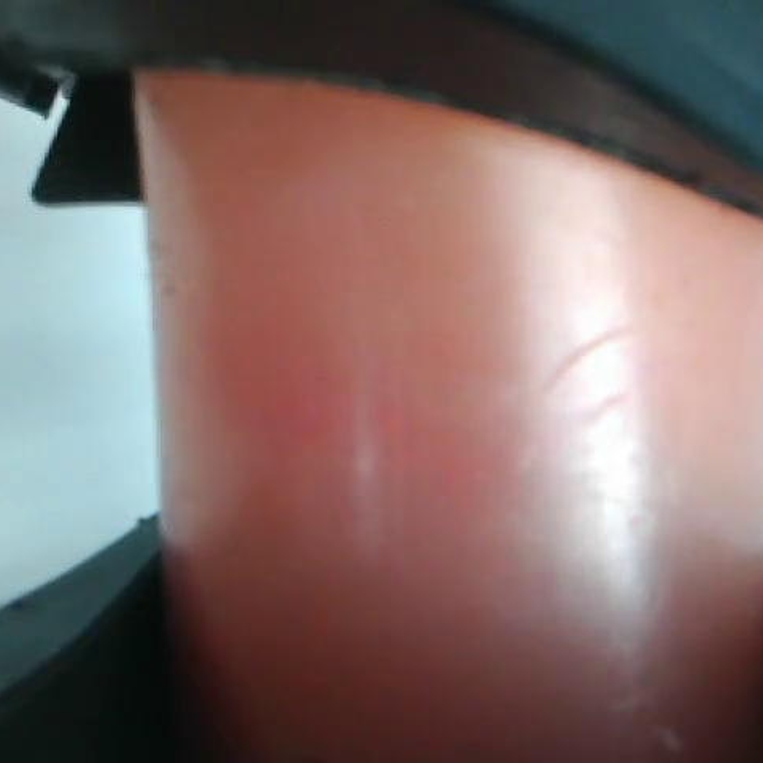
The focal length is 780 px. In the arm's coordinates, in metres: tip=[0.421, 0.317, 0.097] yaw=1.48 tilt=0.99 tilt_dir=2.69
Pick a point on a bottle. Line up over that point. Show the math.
Bottle: at (471, 445)
Going straight down, the gripper lands at: (463, 567)
Error right in the image ≈ -0.031 m
Error up in the image ≈ -0.007 m, ignoring height (the point only appears above the landing spot because of the viewpoint)
Image right, in the arm's axes = (cos(yaw), sin(yaw)) = (cos(1.48), sin(1.48)) = (0.091, 0.996)
Image up, in the arm's axes = (-sin(yaw), cos(yaw)) = (-0.996, 0.091)
Move = error right × image right + error up × image up = -0.031 × (0.091, 0.996) + (-0.007) × (-0.996, 0.091) = (0.004, -0.032) m
Goal = tip + move = (0.421, 0.317) + (0.004, -0.032) = (0.425, 0.285) m
Length of the move = √(0.004² + (-0.032)²) = 0.032 m
Lined up before moving (within 0.02 m)? 0.032 ≥ 0.02, so no
